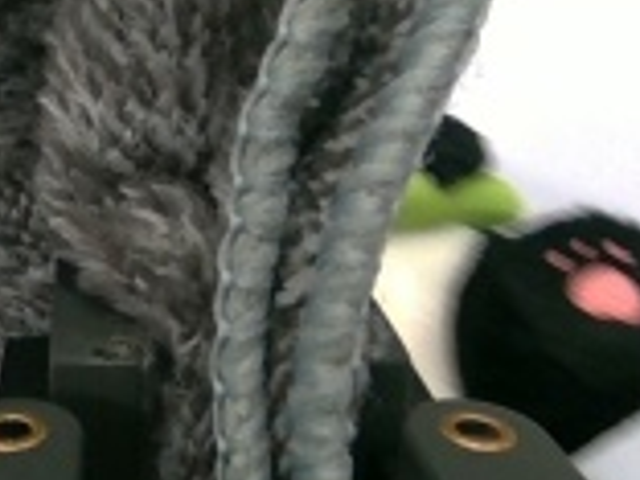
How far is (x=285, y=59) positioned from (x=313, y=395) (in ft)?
0.093

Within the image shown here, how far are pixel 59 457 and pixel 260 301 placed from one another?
0.069 ft

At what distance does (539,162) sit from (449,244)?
4.6 cm

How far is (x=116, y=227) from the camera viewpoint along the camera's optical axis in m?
0.086

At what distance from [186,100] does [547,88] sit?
0.967 feet

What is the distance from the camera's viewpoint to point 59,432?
0.070 m

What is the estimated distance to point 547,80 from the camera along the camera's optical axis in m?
0.363

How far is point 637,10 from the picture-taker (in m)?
0.375

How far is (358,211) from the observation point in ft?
0.250

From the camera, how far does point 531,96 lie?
1.180 ft

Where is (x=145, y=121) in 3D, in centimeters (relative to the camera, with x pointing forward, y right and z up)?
(8.4, -1.7, 1.1)

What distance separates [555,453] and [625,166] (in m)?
0.276

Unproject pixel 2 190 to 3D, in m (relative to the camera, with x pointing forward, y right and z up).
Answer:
(0.103, -0.038, 0.006)

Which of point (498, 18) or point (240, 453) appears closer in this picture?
point (240, 453)

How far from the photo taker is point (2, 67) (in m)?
0.096

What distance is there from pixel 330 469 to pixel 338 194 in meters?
0.023

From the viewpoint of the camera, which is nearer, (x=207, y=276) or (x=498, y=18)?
(x=207, y=276)

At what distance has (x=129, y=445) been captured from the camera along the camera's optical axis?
7.8 centimetres

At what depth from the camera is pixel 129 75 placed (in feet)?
0.276

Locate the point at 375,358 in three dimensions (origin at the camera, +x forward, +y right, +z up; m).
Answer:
(0.086, 0.005, -0.011)
